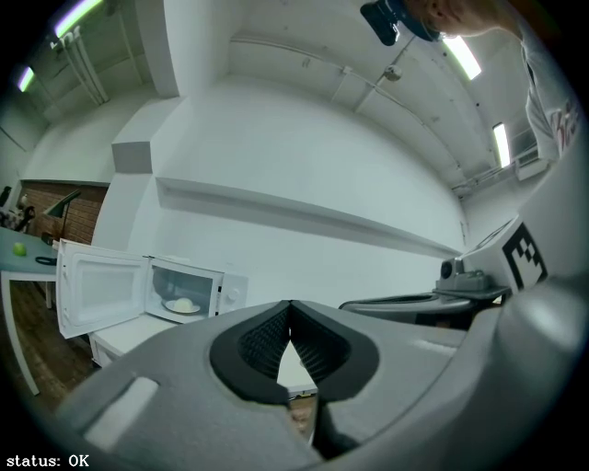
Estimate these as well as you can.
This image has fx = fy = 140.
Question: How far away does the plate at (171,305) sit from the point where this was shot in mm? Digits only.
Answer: 433

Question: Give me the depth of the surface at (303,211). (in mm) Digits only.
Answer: 1003

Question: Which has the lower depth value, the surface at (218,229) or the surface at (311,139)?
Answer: surface at (218,229)

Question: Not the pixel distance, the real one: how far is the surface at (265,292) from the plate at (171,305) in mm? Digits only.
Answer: 530

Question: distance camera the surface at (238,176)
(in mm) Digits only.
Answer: 792

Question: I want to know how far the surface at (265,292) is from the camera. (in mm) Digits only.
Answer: 839

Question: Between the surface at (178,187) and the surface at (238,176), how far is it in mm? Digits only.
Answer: 454

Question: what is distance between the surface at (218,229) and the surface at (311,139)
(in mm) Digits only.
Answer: 1022

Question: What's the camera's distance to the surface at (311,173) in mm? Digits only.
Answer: 945

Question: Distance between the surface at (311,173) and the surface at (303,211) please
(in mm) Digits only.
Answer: 281

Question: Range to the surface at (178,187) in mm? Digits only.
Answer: 766

